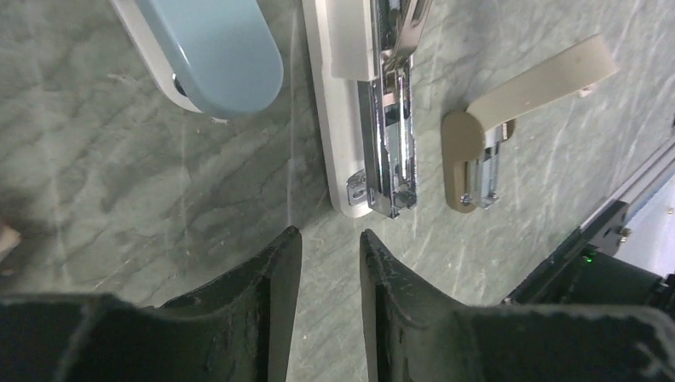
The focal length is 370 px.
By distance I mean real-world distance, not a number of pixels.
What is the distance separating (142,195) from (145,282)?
0.032 m

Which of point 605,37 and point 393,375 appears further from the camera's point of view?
point 605,37

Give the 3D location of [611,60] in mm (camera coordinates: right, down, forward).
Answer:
(98, -47, 129)

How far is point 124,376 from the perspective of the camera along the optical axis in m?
0.036

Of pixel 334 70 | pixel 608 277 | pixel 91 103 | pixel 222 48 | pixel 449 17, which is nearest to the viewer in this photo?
pixel 222 48

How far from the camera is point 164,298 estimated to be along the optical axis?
0.134 metres

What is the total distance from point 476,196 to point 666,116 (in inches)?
14.11

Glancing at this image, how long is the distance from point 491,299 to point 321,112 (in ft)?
0.743

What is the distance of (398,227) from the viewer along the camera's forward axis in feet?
0.642

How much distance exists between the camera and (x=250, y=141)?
13.5 centimetres

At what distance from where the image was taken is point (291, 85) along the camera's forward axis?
5.39 inches

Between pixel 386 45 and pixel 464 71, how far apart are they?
87 mm

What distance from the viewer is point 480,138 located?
0.174 m

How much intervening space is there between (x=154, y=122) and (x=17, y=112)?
3.2 cm

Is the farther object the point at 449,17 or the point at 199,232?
the point at 449,17

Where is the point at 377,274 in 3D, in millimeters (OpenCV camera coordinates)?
(10, 21, 93)

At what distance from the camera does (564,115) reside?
26.2 cm

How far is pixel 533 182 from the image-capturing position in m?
0.266

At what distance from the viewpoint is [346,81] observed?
5.27 inches

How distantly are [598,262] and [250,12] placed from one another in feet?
1.235

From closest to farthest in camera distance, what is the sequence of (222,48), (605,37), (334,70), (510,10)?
(222,48), (334,70), (510,10), (605,37)

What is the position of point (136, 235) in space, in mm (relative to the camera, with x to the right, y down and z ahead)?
(-67, 15, 123)

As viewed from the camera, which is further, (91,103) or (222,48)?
(91,103)
